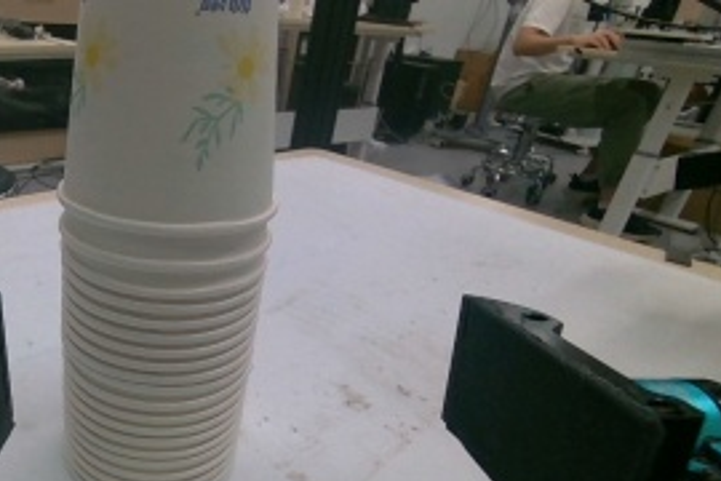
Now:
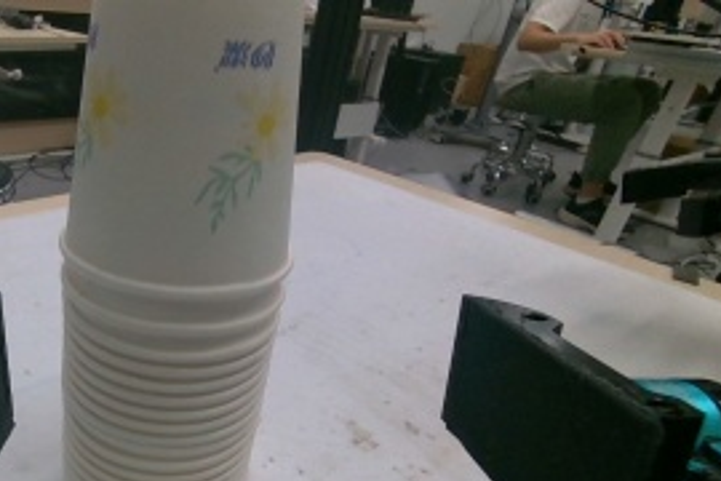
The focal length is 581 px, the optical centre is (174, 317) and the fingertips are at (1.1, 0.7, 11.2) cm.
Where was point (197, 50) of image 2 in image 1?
out of view
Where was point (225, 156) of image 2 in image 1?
[208, 96]
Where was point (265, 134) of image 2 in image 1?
[245, 77]
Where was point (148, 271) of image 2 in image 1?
[139, 208]
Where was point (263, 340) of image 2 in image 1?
[252, 281]
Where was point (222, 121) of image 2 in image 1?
[204, 62]
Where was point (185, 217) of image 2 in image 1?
[172, 156]
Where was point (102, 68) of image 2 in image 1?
[94, 17]
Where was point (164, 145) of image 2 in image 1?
[151, 85]
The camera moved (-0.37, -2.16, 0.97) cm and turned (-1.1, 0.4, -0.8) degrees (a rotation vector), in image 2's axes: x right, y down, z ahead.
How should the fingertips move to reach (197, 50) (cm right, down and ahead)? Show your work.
Match in image 1: out of view, so can't triangulate
Depth by eye ≈ 13.1 cm
Right of the camera = (x - centre x) · depth / focal length = (197 - 174) · 13.1 / 581 = 0.5 cm
Down from the camera = (y - centre y) · depth / focal length = (50 - 317) · 13.1 / 581 = -6.0 cm
Offset = (right, down, depth) - fingertips = (0.5, -6.0, 13.1) - (1.1, 0.7, 11.2) = (-0.6, -6.7, 1.9) cm
Between the fingers? no
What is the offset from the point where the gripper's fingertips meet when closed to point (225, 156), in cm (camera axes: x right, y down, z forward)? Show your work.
Match in image 1: (208, 96)
Lens distortion: small
With the camera's turn undone = (208, 96) rotated by (1.1, -0.4, 0.8) degrees = (207, 84)
Disparity in y = 84 - 156 = -72 px
Pixels from centre = 84 - 317 = -233 px
Depth = (focal length · move down - pixels from centre · move ahead) / disparity = (581 · (-2.16) - (-233) · 0.97) / (-72) = (-1254.96 - (-226.01)) / (-72) = -1028.95 / (-72) = 14.3 cm
Right of the camera = (x - centre x) · depth / focal length = (225 - 174) · 14.3 / 581 = 1.3 cm
Down from the camera = (y - centre y) · depth / focal length = (156 - 317) · 14.3 / 581 = -4.0 cm
Offset = (right, down, depth) - fingertips = (1.3, -4.0, 14.3) - (1.1, 0.7, 11.2) = (0.2, -4.7, 3.1) cm
Between the fingers? no
